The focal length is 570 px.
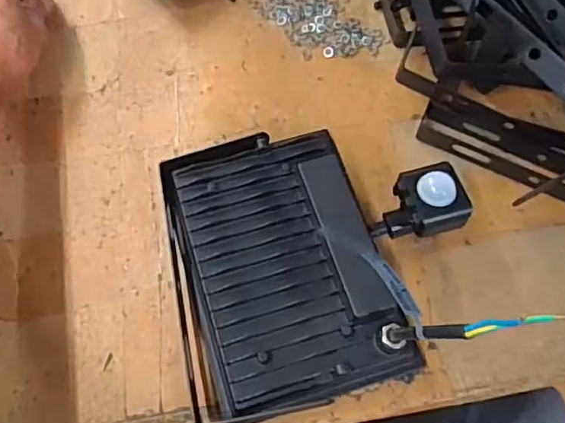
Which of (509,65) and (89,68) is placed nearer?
(509,65)

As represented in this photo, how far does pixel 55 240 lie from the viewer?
15.79 inches

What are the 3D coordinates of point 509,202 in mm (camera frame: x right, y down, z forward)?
(160, -6, 408)

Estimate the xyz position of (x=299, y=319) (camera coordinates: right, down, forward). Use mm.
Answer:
(11, 67, 358)

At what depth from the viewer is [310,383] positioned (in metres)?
0.345

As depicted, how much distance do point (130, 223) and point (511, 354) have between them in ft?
0.888

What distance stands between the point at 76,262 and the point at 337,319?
18.4 cm

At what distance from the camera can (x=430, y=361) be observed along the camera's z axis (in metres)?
0.370

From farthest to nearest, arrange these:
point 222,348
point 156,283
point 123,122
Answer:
point 123,122
point 156,283
point 222,348

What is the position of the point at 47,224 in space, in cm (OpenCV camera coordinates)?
(-16.9, 0.9, 40.6)

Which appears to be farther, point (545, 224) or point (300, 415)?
point (545, 224)

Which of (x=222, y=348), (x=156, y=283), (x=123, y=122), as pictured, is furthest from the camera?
(x=123, y=122)

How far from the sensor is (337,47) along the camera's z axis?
46.9 cm

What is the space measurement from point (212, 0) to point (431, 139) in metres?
0.225

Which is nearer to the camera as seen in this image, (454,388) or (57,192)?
(454,388)

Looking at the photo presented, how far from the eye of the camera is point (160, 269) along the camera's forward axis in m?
0.390

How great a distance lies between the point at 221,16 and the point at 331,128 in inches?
5.63

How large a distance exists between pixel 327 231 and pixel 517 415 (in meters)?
0.370

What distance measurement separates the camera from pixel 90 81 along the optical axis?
1.500ft

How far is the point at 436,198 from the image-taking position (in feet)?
1.161

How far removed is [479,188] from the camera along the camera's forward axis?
41.7 centimetres

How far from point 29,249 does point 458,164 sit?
0.315 m

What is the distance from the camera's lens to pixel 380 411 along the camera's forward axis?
13.96 inches
